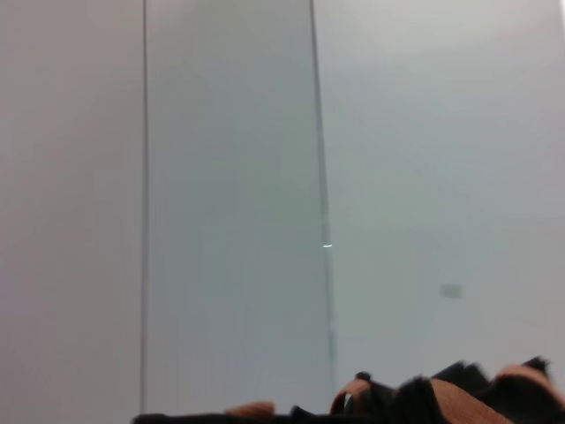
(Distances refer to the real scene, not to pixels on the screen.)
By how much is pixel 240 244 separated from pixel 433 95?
14.85 inches

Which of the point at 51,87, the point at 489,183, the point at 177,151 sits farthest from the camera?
the point at 489,183

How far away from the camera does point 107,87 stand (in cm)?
61.0

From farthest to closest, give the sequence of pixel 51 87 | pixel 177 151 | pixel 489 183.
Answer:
pixel 489 183 → pixel 177 151 → pixel 51 87

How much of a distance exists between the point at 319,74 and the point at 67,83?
1.546ft

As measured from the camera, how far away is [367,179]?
85.0 centimetres

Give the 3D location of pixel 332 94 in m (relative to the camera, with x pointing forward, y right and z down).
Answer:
(0.910, 0.094, -0.204)

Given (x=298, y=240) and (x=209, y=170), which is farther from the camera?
(x=298, y=240)

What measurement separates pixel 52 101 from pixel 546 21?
0.653m

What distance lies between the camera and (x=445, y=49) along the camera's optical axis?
821 millimetres

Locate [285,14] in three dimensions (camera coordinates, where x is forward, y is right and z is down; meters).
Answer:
(0.873, 0.015, -0.323)

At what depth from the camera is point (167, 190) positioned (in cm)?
64.0

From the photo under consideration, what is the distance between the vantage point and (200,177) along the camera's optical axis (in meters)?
0.673

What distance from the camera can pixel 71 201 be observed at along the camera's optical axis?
21.94 inches

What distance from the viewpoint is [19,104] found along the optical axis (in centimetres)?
53.4

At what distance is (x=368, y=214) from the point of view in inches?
33.02

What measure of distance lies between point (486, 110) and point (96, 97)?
0.530m

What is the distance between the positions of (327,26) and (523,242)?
48.7 cm

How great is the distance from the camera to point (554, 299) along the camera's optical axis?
2.282 ft

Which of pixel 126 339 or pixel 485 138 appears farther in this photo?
pixel 485 138

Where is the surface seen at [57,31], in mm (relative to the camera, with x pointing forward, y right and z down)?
(574, -231, -194)

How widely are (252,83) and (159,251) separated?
30.0cm

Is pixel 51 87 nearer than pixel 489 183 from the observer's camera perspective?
Yes
